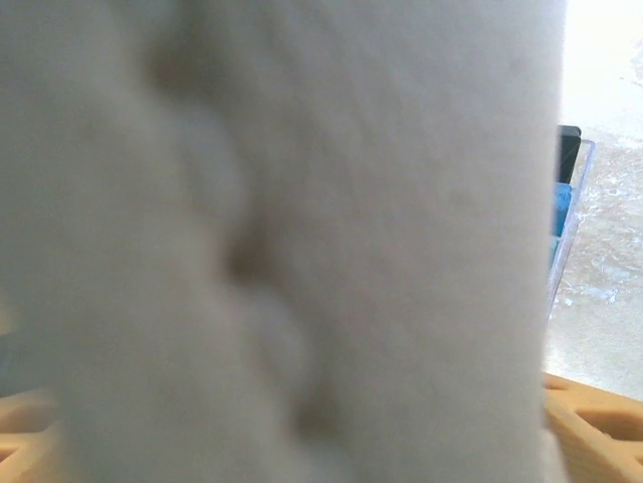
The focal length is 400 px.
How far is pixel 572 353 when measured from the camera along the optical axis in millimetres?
253

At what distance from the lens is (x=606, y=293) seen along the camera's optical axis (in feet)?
0.857

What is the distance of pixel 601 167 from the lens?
0.302 metres

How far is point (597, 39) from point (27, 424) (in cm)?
47.3

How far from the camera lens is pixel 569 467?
63 mm

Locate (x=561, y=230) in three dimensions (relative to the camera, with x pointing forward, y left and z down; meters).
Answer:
(0.244, -0.150, -0.005)

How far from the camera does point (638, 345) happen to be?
24.1cm

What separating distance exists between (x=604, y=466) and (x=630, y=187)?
30.5cm

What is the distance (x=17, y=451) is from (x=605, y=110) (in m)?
0.409

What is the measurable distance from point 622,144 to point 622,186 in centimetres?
3.9

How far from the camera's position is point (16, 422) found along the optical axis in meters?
0.070

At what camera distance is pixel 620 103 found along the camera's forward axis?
1.052 ft

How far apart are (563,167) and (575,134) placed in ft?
0.069

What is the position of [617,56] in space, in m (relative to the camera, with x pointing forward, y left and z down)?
(0.342, -0.260, -0.158)

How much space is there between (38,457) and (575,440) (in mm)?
81

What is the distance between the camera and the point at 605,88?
1.091 ft

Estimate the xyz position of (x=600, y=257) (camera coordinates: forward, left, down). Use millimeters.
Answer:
(273, -196, 13)

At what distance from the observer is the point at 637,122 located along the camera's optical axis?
12.09 inches
